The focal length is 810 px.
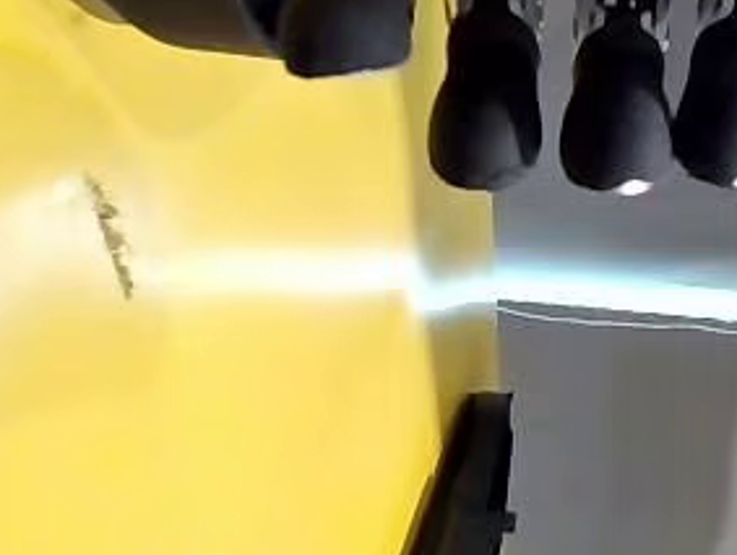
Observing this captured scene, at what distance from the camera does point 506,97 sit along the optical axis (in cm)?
12.2

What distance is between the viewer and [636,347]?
3.298 ft

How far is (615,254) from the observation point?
943 millimetres

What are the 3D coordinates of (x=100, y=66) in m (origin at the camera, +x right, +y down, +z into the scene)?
(-0.060, -0.050, 0.205)

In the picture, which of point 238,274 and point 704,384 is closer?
point 238,274

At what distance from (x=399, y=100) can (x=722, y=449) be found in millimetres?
873

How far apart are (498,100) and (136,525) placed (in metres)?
0.174

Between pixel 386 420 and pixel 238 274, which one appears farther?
pixel 386 420

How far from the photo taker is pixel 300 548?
0.361 m

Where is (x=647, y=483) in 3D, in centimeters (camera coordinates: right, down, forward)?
(39.0, 29.5, 112.1)

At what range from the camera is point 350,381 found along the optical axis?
1.273ft

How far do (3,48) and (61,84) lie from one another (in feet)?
0.052

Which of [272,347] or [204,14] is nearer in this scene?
[204,14]

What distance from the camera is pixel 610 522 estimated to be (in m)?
1.179

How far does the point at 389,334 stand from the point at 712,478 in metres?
0.846

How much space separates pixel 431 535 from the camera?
53.2 cm

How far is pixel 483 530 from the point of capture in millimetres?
536

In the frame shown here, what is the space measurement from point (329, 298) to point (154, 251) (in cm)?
12.3

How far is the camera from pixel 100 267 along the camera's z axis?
0.711 ft

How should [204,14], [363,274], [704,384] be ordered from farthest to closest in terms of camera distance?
[704,384] → [363,274] → [204,14]

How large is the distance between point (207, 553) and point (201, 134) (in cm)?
13.3

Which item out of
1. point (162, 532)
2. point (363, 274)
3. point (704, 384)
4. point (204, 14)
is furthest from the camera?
point (704, 384)

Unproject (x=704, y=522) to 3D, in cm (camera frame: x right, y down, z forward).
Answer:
(48.2, 35.9, 113.4)
